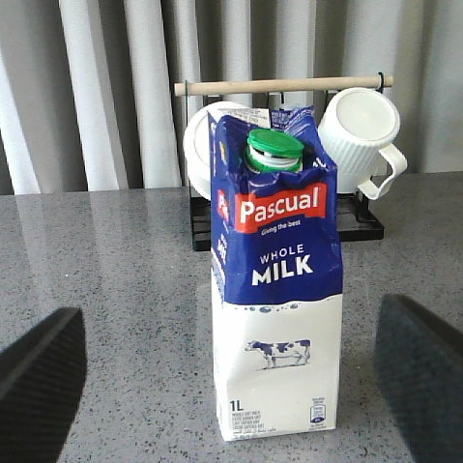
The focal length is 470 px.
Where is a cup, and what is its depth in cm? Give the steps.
Location: (360, 125)
Opposite edges: (352, 88), (371, 199)
Size in the image = √((371 - 352)² + (199 - 88)²) = 113 px
Actual size ≈ 12.6 cm
Depth = focal length × actual size / size in the image = 470 × 12.6 / 113 = 52.4 cm
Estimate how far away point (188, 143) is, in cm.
47.2
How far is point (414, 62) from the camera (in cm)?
71.5
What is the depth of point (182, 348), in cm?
39.0
